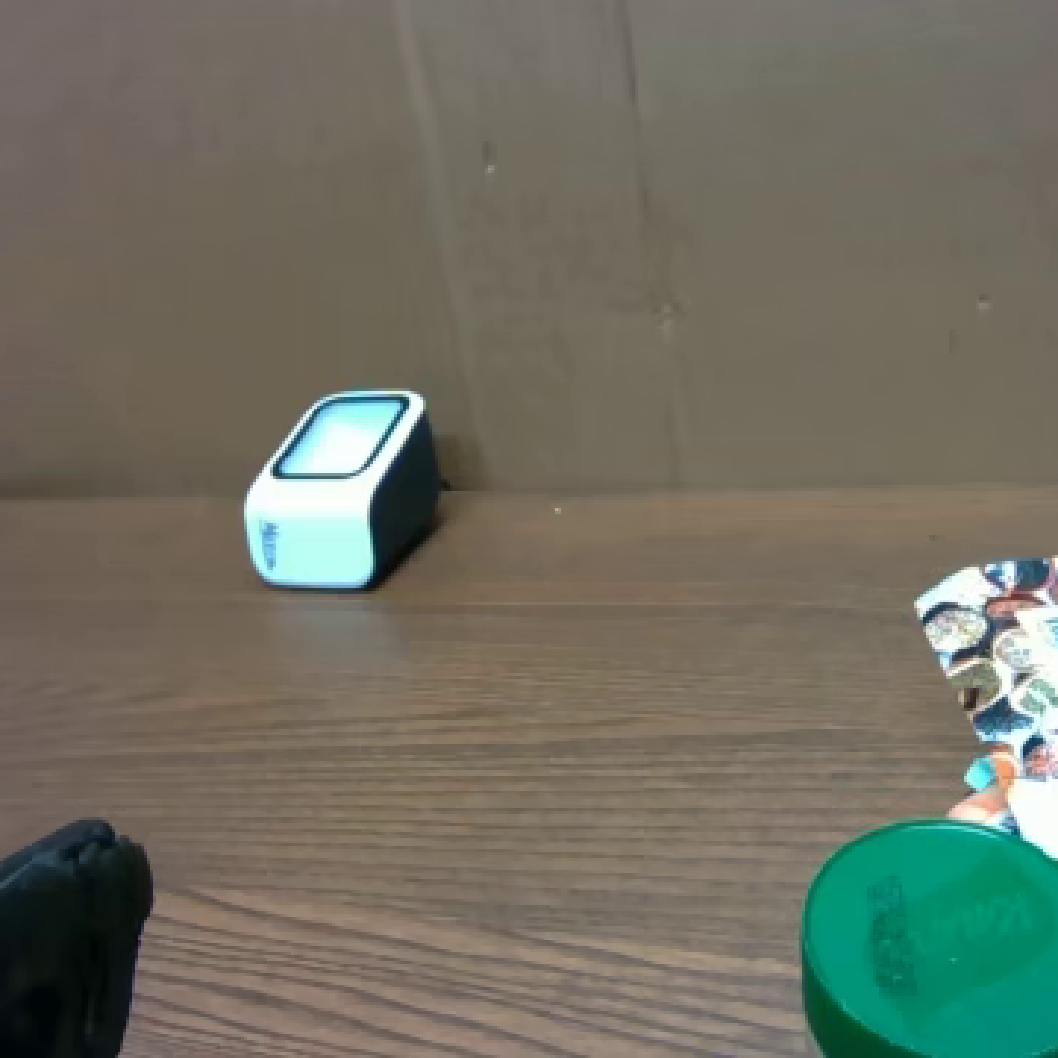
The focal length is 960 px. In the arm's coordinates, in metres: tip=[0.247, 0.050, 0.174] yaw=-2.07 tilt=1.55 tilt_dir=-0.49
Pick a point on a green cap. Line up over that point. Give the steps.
Green cap: pixel (947, 971)
Spot straight below the gripper: below the picture
Gap right in the picture ≈ 0.052 m
Gap up in the picture ≈ 0.068 m
Picture right, in the arm's axes = (cos(yaw), sin(yaw)) = (cos(-2.07), sin(-2.07)) = (-0.479, -0.878)
Picture up, in the arm's axes = (-sin(yaw), cos(yaw)) = (0.878, -0.479)
Move = gap right · picture right + gap up · picture up = 0.052 · (-0.479, -0.878) + 0.068 · (0.878, -0.479) = (0.035, -0.078) m
Goal = tip + move = (0.247, 0.050) + (0.035, -0.078) = (0.282, -0.028) m
Length of the move = √(0.035² + (-0.078)²) = 0.085 m
Already lined up (within 0.02 m)? 0.085 ≥ 0.02, so no
